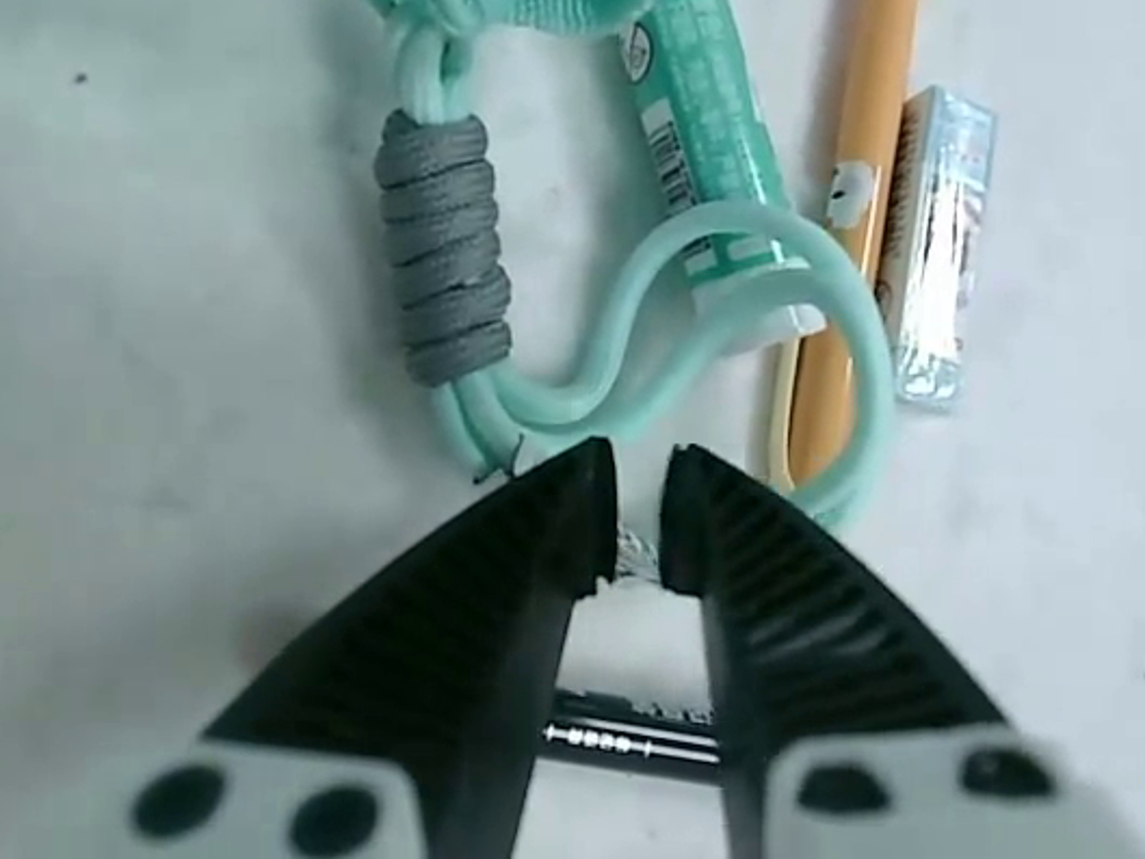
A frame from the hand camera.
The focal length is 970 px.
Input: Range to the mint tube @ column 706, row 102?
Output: 6 inches.
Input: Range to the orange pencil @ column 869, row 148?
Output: 7 inches.
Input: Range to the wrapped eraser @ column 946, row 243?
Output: 7 inches.
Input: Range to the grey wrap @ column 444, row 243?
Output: 5 inches.
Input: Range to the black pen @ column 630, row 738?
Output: 5 inches.
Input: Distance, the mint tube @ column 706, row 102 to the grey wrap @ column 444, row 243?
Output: 2 inches.
